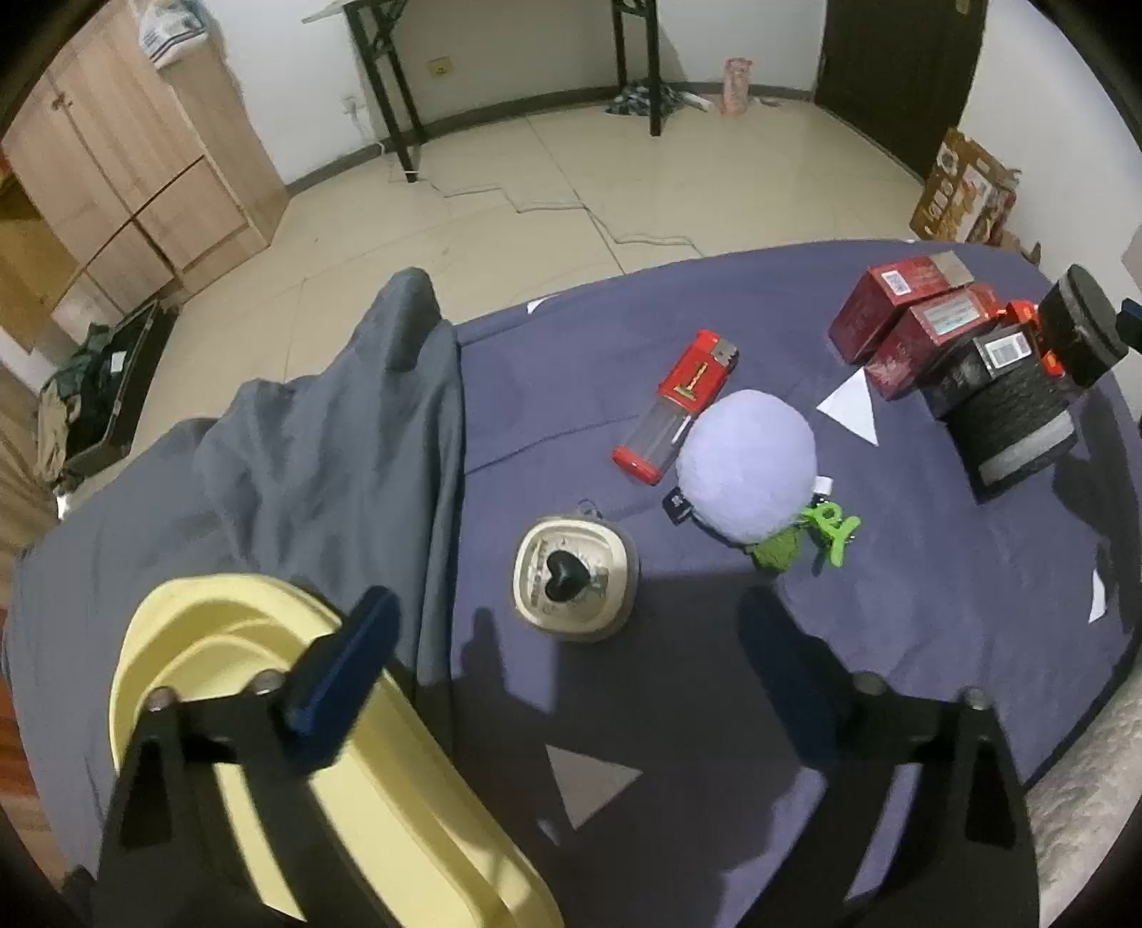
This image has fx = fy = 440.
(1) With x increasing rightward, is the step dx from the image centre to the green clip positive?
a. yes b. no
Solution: a
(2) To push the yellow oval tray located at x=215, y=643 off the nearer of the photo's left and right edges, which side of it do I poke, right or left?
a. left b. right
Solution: b
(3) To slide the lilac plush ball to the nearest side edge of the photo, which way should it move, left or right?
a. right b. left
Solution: a
